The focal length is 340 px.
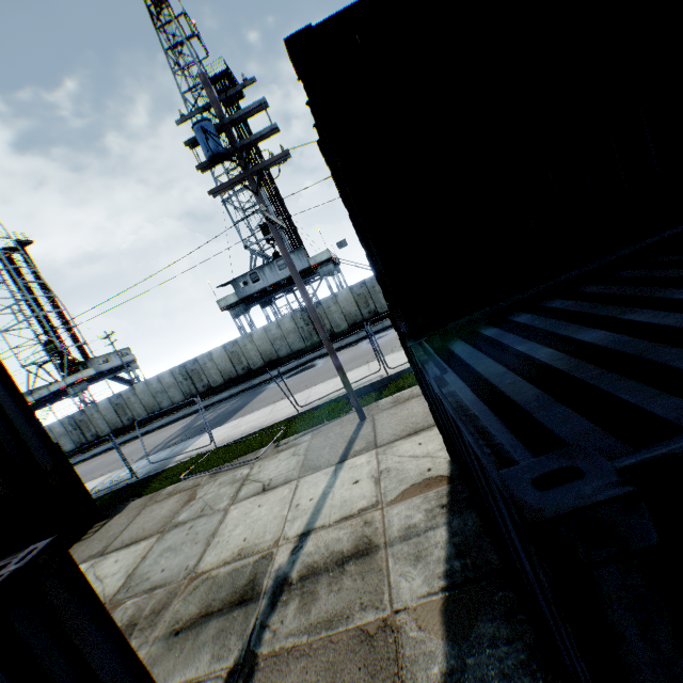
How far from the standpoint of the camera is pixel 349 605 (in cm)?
446

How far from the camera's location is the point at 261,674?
4094 mm

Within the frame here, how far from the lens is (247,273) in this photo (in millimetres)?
29406

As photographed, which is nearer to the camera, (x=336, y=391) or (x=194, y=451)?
(x=336, y=391)

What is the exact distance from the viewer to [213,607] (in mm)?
5477

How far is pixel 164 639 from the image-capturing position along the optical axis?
5293mm

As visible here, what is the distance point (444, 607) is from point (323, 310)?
75.4ft

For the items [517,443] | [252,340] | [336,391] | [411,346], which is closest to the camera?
[517,443]

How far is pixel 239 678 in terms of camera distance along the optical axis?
418 cm

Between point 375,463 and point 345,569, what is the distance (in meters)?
2.58

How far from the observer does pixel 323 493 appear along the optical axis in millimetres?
7203

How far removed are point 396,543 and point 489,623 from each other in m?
1.70

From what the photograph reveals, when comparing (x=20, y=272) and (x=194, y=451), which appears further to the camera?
(x=20, y=272)

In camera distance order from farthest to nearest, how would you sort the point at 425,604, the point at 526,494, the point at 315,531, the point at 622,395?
1. the point at 315,531
2. the point at 425,604
3. the point at 622,395
4. the point at 526,494

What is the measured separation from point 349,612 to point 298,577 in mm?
1223

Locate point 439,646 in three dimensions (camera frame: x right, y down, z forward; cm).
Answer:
(102, 318, 356)

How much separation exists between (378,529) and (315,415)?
671 centimetres

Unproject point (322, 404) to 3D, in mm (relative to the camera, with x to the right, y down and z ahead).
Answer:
(-720, 2448, 13164)

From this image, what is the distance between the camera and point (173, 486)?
38.3 ft

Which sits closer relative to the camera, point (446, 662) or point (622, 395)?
point (622, 395)

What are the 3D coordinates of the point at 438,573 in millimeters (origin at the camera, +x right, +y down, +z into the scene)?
(1226, 2947, 4336)

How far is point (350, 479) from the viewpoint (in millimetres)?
7258

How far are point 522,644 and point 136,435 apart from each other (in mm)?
28485
